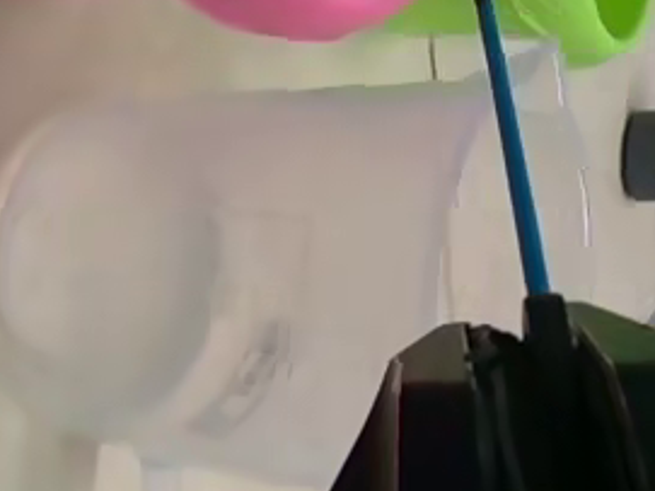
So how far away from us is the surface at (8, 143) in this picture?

The camera is 0.204 m from the surface at (8, 143).

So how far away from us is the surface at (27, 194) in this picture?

The camera is 0.206 m from the surface at (27, 194).

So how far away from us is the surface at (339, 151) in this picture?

The camera is 0.173 m from the surface at (339, 151).

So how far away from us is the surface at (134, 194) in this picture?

The camera is 0.196 m from the surface at (134, 194).

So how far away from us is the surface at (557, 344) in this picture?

The camera is 0.081 m from the surface at (557, 344).

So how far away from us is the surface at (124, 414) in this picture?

The camera is 0.194 m from the surface at (124, 414).

